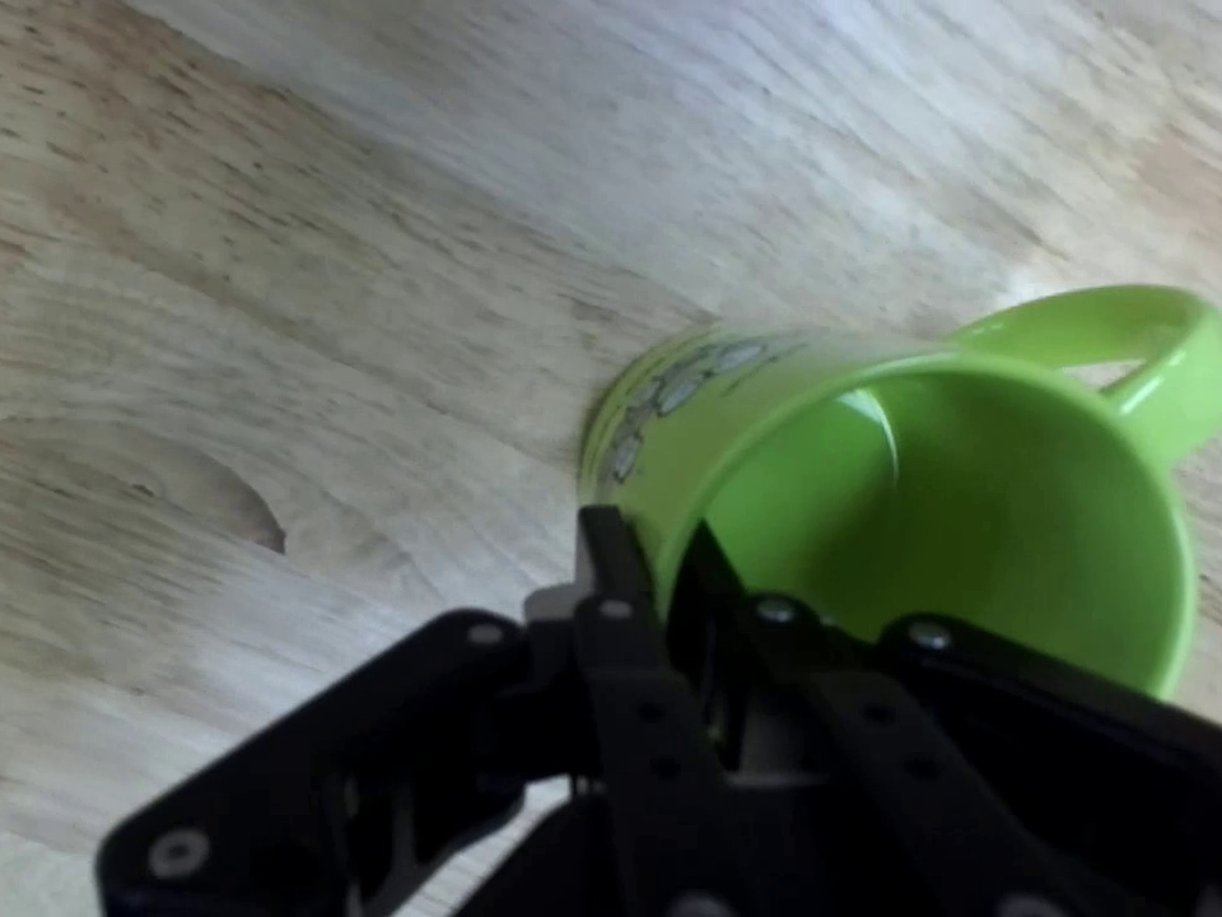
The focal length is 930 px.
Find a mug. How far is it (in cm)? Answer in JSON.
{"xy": [912, 475], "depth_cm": 21.6}
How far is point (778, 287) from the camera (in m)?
0.230
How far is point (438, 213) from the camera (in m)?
0.222
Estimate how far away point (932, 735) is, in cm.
9.4
